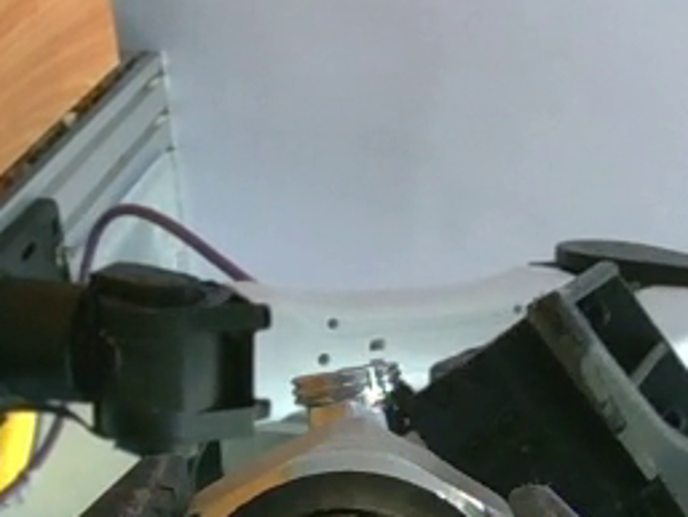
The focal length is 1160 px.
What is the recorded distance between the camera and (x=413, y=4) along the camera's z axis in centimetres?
79.0

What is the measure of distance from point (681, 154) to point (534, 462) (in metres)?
0.575

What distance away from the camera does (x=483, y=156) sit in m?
0.833

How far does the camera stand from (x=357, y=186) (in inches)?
34.07

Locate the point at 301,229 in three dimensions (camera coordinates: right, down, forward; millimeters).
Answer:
(-33, -21, 893)

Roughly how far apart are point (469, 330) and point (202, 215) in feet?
1.216

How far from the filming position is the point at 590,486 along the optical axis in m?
0.267

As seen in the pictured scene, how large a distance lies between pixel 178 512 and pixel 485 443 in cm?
16.0

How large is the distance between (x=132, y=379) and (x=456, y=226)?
1.246 feet

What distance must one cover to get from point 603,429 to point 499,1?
553mm

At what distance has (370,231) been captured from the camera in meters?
0.882

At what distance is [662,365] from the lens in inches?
10.57

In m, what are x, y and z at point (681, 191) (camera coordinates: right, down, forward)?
(0.237, -0.046, 0.813)

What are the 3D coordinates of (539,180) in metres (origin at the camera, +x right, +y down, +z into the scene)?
(0.140, -0.054, 0.831)

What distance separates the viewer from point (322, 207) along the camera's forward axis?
88.0cm

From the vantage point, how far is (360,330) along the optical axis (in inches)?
22.32

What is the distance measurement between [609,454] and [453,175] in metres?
0.587

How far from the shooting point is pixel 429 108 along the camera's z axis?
0.823 metres
